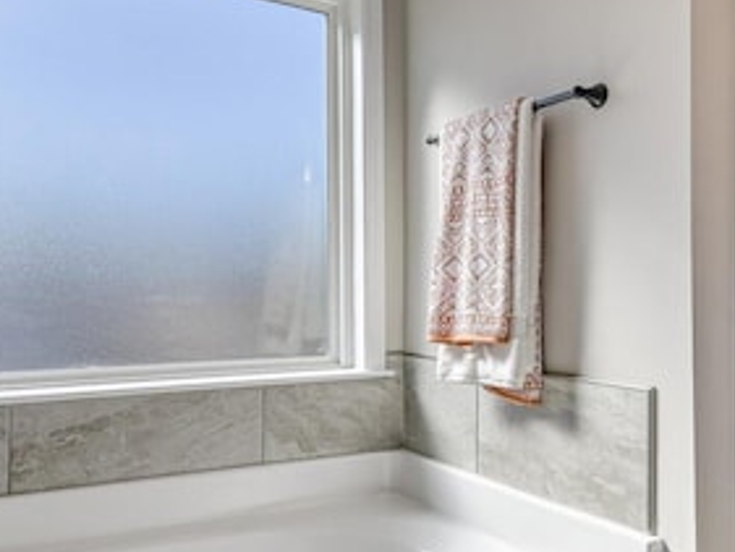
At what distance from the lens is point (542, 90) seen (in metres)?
1.87

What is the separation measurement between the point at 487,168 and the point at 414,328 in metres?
0.72

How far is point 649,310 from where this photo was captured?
1.56 m

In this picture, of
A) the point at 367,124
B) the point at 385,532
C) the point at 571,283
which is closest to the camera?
the point at 571,283

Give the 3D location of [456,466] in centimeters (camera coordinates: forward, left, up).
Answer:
(219, -27, -55)

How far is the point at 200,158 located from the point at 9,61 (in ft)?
1.73

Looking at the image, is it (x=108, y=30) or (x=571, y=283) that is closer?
(x=571, y=283)

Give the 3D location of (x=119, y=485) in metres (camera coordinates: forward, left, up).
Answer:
(2.12, 0.63, -0.55)

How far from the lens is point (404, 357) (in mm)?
2482

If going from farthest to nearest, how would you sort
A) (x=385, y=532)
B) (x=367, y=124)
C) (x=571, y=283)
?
1. (x=367, y=124)
2. (x=385, y=532)
3. (x=571, y=283)

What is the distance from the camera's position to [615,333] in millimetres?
1647

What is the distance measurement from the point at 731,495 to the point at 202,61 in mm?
1892

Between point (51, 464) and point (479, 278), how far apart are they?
1.18 meters

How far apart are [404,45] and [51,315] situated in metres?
1.32

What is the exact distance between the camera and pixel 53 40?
2.23m

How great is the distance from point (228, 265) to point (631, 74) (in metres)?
1.34

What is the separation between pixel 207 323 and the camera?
2.38 m

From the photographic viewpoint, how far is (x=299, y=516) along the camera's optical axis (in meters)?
2.21

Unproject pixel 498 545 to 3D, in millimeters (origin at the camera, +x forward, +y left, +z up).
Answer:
(1885, -335, -675)

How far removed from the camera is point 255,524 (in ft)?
7.07

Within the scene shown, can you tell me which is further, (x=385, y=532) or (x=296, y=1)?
(x=296, y=1)

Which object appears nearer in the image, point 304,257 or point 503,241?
point 503,241

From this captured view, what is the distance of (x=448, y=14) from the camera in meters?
2.29
